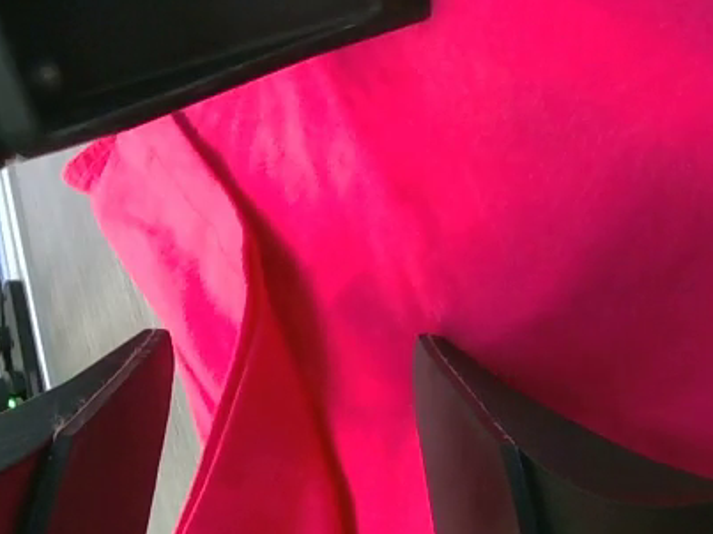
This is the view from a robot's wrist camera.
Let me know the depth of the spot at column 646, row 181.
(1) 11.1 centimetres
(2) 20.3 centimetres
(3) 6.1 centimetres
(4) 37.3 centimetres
1
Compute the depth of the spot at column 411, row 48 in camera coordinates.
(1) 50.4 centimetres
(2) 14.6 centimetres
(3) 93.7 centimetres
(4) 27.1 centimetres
2
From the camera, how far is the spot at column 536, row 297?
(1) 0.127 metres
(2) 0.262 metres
1
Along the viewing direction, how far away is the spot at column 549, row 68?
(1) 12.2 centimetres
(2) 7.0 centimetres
1
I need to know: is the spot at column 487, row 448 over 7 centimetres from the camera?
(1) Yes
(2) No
1
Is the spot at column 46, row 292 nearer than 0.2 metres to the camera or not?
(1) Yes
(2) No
2
